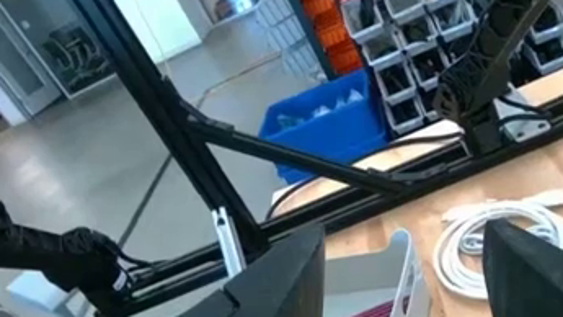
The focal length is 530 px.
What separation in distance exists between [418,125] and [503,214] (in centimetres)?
175.6

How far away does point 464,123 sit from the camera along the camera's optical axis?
67.7 centimetres

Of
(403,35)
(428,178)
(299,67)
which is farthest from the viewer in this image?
(299,67)

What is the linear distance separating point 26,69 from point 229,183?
19.293 feet

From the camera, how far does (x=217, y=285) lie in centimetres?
82.3

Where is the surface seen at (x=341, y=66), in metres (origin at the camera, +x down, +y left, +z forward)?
(-0.461, -0.308, 2.613)

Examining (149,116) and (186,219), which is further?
(186,219)

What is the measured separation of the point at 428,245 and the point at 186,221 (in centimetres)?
244.3

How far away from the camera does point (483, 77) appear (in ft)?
1.95

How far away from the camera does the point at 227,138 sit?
2.282ft

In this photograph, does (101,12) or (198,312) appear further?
(101,12)

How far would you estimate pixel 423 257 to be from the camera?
61.0 cm

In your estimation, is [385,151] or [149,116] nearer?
[149,116]

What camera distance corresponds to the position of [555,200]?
22.20 inches

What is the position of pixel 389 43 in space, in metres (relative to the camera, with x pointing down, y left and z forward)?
(-0.508, -0.478, 2.276)

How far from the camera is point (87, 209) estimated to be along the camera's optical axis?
366.5 centimetres

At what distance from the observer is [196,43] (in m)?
5.75

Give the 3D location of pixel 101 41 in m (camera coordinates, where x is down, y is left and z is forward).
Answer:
(-0.136, 0.205, 0.640)

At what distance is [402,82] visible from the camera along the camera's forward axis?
2.31 meters

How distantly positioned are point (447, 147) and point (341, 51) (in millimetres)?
1882

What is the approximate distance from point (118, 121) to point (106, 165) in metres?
1.03

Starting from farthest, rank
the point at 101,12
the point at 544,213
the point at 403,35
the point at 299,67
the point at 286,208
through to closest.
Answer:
the point at 299,67 → the point at 403,35 → the point at 286,208 → the point at 101,12 → the point at 544,213

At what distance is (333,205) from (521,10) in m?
0.40
